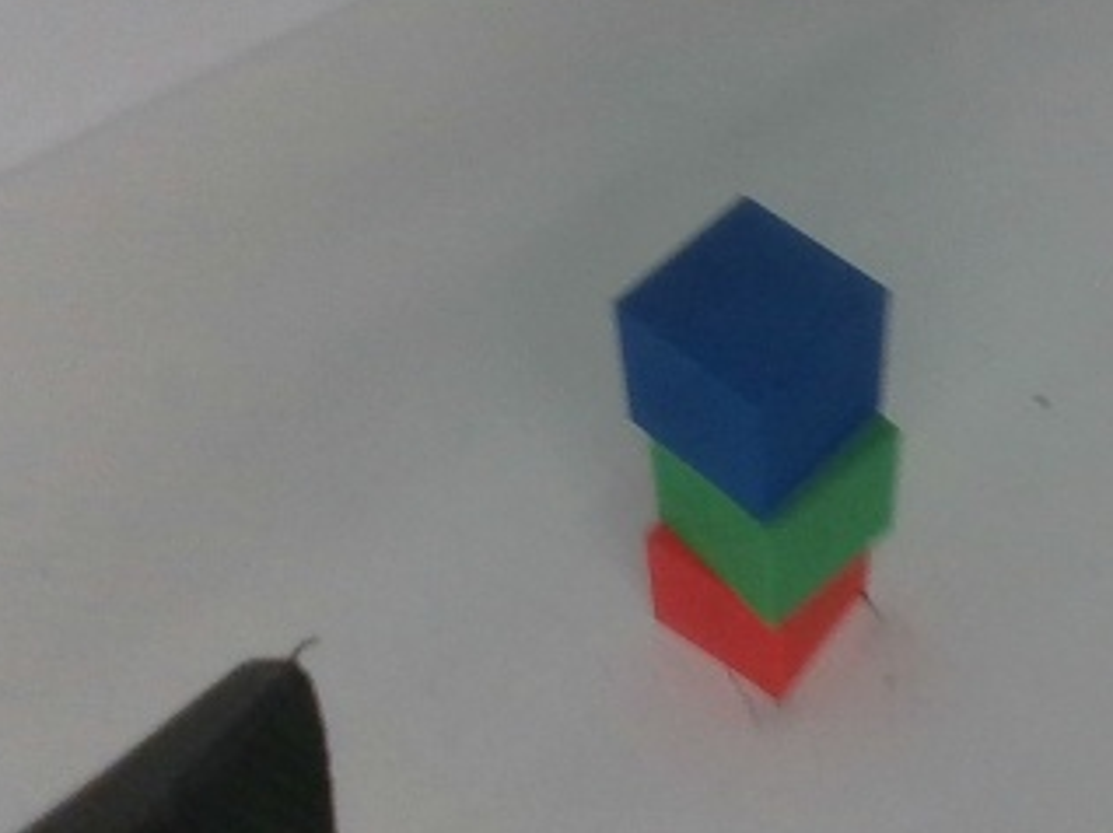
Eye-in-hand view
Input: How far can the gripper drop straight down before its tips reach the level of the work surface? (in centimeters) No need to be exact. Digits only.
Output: 34
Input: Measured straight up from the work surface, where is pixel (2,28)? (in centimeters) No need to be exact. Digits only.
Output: 6
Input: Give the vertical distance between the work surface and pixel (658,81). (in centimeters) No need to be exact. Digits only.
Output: 0
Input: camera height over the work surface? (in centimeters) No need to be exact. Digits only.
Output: 45
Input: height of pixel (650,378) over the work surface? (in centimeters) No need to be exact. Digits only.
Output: 12
